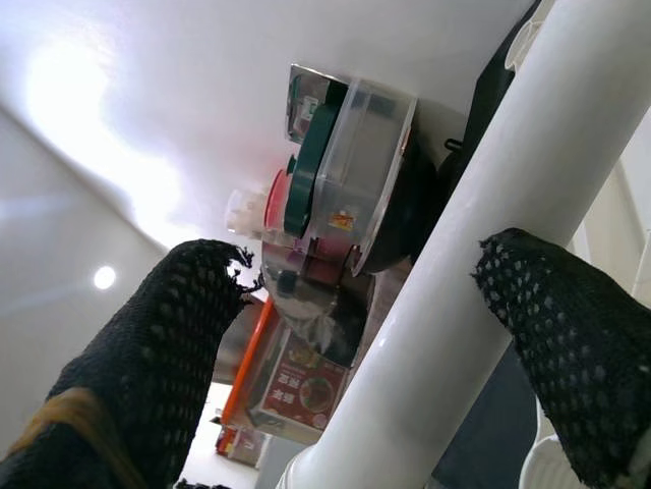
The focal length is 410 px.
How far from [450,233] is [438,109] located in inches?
32.11

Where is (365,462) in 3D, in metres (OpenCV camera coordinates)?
(0.010, 0.056, 0.103)

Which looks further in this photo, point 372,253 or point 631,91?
point 372,253

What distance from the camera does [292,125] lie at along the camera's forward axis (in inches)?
42.24

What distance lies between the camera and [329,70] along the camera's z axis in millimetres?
859

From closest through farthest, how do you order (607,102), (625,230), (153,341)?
(153,341) < (607,102) < (625,230)

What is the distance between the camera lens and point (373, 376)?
4.25 inches

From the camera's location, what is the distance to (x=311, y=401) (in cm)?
102.8

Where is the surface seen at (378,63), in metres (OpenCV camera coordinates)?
(0.102, -0.337, 0.794)

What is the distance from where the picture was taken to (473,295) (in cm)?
9.8

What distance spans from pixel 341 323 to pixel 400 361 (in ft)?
3.258

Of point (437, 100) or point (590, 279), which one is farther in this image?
point (437, 100)

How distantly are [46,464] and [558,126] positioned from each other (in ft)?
0.363

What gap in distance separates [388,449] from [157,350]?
0.220 feet

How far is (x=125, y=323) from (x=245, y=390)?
1.058 meters

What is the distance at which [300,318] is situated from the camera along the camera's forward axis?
1066 mm

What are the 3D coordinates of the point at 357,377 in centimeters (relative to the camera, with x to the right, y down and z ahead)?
(0.9, 3.9, 11.5)

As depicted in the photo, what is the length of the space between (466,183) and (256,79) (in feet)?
3.079

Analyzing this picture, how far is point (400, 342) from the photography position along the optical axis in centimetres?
10.5

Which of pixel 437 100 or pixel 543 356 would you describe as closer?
pixel 543 356

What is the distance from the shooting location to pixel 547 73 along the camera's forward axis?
0.096 m

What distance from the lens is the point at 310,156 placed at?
82.3 cm

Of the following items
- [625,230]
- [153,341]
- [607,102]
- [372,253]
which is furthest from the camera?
[372,253]
